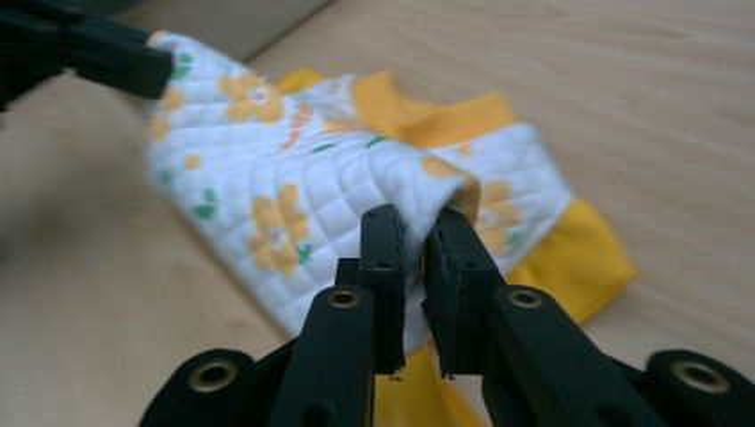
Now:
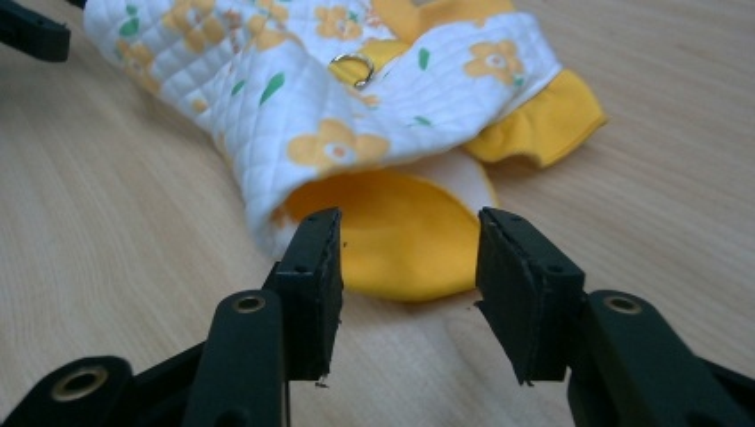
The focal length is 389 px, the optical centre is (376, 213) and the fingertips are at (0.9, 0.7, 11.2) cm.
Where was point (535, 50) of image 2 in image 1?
[535, 179]
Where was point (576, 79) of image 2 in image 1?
[591, 213]
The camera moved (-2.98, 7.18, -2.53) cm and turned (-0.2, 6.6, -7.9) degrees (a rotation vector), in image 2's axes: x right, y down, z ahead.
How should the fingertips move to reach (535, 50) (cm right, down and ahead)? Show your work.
Same point in image 1: (535, 179)
Lens distortion: small
Without the rotation = (535, 179) rotated by (0.2, -6.6, 7.9) degrees = (488, 197)
Shift in y = 197 - 50 = 147 px
Pixels from centre = 197 - 213 = -16 px
Depth = (focal length · move down - pixels from centre · move ahead) / shift = (389 · 7.18 - (-16) · (-2.53)) / 147 = (2793.02 - 40.48) / 147 = 2752.54 / 147 = 18.7 cm
Right of the camera = (x - centre x) · depth / focal length = (535 - 376) · 18.7 / 389 = 7.6 cm
Down from the camera = (y - centre y) · depth / focal length = (50 - 213) · 18.7 / 389 = -7.8 cm
Offset = (right, down, depth) - fingertips = (7.6, -7.8, 18.7) - (0.9, 0.7, 11.2) = (6.7, -8.5, 7.5) cm
Between the fingers? no
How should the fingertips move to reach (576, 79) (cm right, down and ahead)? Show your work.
Same point in image 1: (591, 213)
Lens distortion: small
Without the rotation = (591, 213) rotated by (0.2, -6.6, 7.9) degrees = (534, 237)
Shift in y = 237 - 79 = 158 px
Pixels from centre = 237 - 213 = 24 px
Depth = (focal length · move down - pixels from centre · move ahead) / shift = (389 · 7.18 - 24 · (-2.53)) / 158 = (2793.02 - (-60.72)) / 158 = 2853.74 / 158 = 18.1 cm
Right of the camera = (x - centre x) · depth / focal length = (576 - 376) · 18.1 / 389 = 9.3 cm
Down from the camera = (y - centre y) · depth / focal length = (79 - 213) · 18.1 / 389 = -6.2 cm
Offset = (right, down, depth) - fingertips = (9.3, -6.2, 18.1) - (0.9, 0.7, 11.2) = (8.4, -6.9, 6.9) cm
Between the fingers? no
